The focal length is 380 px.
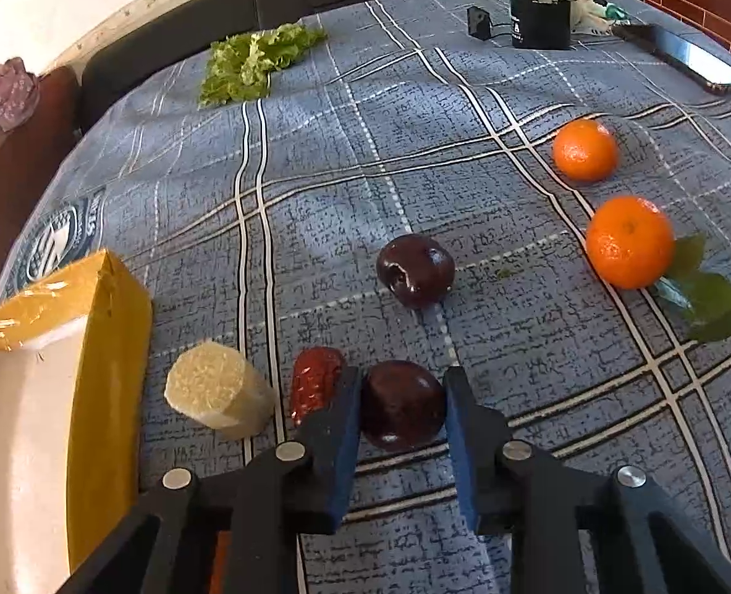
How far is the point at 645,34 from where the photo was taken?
23.9 centimetres

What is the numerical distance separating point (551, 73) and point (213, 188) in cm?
24.8

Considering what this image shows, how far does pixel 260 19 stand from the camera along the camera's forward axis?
1016mm

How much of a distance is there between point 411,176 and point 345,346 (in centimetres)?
9.5

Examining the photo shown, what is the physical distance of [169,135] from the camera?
30.9 centimetres

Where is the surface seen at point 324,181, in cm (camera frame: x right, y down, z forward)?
(-2.3, -6.3, 20.1)

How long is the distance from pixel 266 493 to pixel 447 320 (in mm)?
95

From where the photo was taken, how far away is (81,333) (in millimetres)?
130

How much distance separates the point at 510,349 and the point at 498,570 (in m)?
0.08

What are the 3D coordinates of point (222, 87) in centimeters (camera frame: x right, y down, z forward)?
(-15.0, -20.7, 32.3)

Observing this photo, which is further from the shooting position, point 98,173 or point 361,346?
point 98,173

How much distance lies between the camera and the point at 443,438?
117mm

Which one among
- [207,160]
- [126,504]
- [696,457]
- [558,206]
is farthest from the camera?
[207,160]

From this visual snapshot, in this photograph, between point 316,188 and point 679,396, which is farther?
point 316,188

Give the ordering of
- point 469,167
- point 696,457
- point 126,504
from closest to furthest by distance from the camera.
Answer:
1. point 696,457
2. point 126,504
3. point 469,167

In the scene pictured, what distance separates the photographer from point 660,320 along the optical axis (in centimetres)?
11.5

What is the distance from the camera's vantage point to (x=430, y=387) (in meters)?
0.11

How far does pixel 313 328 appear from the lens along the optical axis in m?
0.15

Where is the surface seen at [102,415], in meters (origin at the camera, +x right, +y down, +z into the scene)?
(-0.109, 0.049, 0.123)

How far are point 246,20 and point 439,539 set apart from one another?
1.45 metres

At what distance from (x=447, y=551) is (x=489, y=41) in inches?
15.35

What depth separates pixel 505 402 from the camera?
0.12 metres
